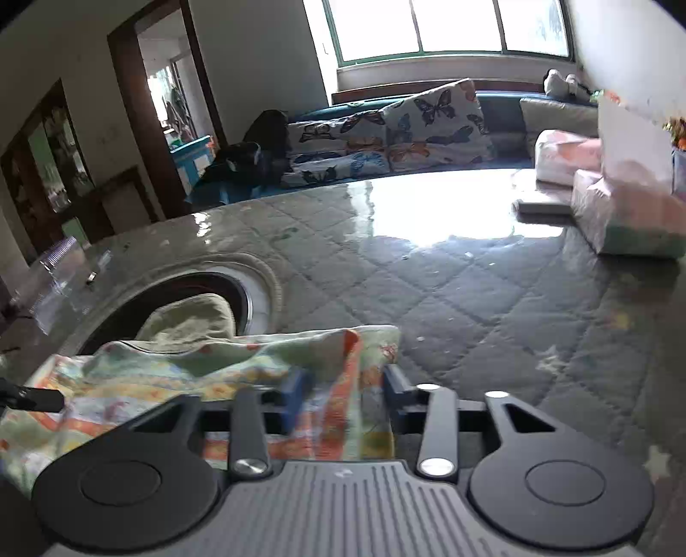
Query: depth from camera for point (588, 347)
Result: The camera's distance to point (588, 347) comes out to 152 mm.
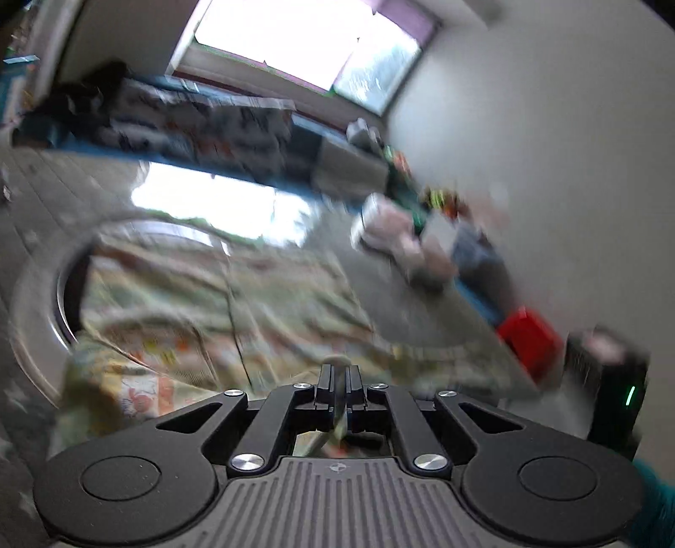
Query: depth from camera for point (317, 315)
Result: The camera's distance to point (317, 315) comes out to 353 mm.
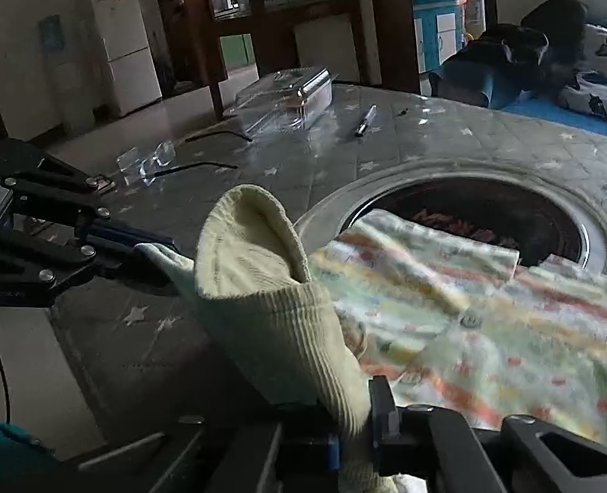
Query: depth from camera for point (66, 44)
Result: The camera's distance to point (66, 44) comes out to 3928 mm.
